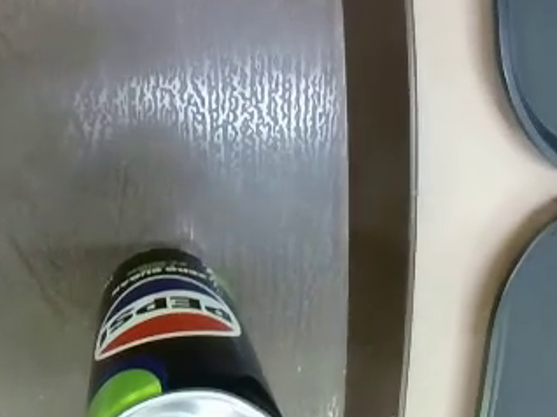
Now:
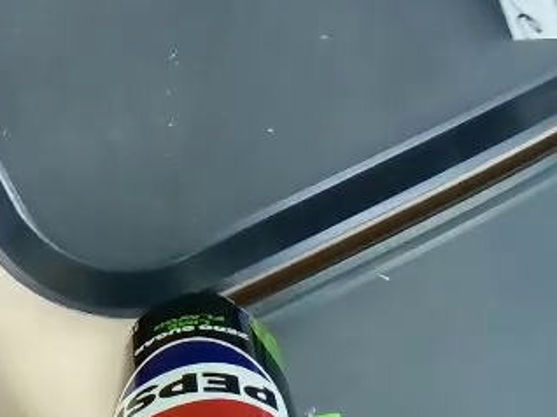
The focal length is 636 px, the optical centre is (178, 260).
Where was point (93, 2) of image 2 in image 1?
out of view
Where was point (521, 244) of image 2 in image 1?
out of view
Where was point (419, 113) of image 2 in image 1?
out of view
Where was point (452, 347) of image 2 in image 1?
out of view
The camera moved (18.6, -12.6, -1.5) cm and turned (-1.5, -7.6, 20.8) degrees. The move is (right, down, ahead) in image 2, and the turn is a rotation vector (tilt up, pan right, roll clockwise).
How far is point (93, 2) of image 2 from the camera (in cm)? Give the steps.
Match in image 1: out of view, so can't triangulate
Depth ≈ 20.6 cm
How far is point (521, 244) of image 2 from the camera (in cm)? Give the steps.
Match in image 1: out of view, so can't triangulate
Depth ≈ 24.0 cm
